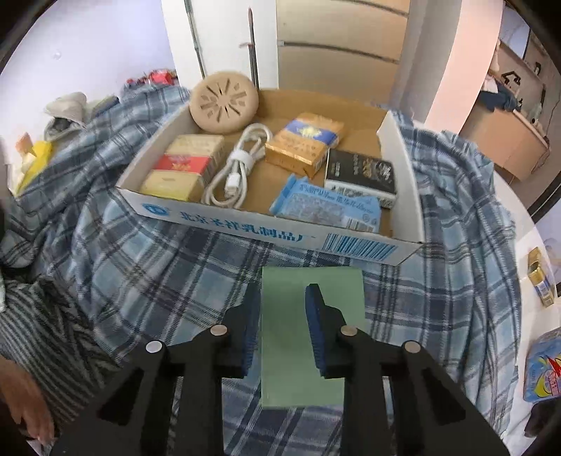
The camera sees the black packet at (361, 173) at a depth of 17 cm.
distance from the bare cardboard at (354, 138) to the spot at (198, 344) is roughly 25 cm
From the viewpoint of this photo, the bare cardboard at (354, 138) is 23 cm away.
Of the two, the spot at (350, 234) and the spot at (350, 265), the one nearest the camera is the spot at (350, 234).
The depth of the spot at (385, 237) is 12 cm.
The spot at (347, 362) lies at roughly 6 cm from the camera.
Along the camera's viewing axis, the spot at (400, 357) is 6 cm out.
